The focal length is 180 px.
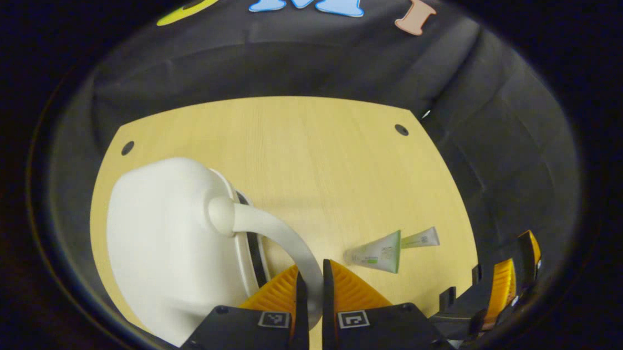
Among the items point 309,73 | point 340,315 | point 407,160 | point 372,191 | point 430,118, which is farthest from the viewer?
point 430,118

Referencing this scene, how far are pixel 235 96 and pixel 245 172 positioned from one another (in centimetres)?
48.6

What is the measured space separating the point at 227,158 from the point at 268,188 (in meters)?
0.139

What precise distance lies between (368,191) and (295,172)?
18.4 cm

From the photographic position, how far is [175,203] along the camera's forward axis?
92mm

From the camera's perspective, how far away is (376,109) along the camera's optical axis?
61.4cm

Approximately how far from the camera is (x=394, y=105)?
2.545 ft

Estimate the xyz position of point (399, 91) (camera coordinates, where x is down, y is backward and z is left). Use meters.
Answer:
(-0.476, -0.691, -0.422)

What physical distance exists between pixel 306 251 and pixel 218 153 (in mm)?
390

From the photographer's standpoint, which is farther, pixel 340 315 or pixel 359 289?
pixel 359 289

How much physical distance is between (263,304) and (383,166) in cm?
47.3

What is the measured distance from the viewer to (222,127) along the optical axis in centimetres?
44.3

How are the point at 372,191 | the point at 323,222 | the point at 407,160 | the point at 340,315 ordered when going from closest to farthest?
the point at 340,315 < the point at 323,222 < the point at 372,191 < the point at 407,160

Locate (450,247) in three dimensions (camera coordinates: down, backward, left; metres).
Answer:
(0.236, -0.353, -0.413)

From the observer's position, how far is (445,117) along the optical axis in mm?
643

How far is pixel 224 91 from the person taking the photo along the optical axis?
59.6 centimetres

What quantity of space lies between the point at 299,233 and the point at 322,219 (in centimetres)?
6.0

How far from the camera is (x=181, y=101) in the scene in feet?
1.855

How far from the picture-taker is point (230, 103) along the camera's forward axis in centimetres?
50.0

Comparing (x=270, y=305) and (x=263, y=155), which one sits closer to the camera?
(x=270, y=305)

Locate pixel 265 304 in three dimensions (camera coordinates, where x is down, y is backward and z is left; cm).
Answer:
(8.1, -7.0, 2.7)

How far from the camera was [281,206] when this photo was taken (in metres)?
0.356

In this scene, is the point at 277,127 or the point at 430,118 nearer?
the point at 277,127
